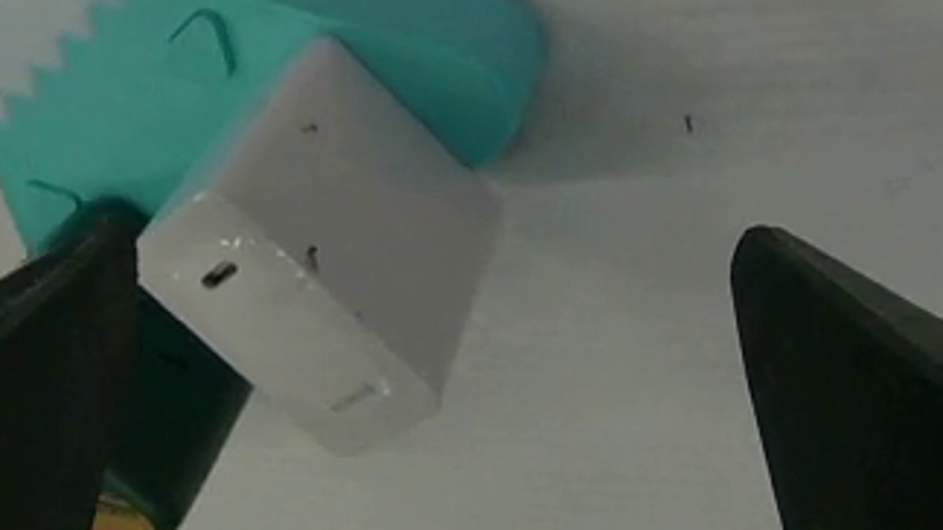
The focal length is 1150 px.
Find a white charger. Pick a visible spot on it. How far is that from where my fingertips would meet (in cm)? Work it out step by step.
Where the fingertips would meet: at (434, 252), depth ≈ 14.9 cm
White charger: at (321, 248), depth ≈ 19.2 cm
Ahead = object depth - fingertip depth = 19.2 - 14.9 = 4.3 cm
Right of the fingertips ≈ -1.9 cm
Down from the fingertips ≈ 0.5 cm
Total distance = √(ahead² + right² + down²) = √(4.3² + (-1.9)² + 0.5²) = 4.7 cm
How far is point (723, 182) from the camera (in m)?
0.244
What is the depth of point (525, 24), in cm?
23.9
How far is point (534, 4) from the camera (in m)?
0.246
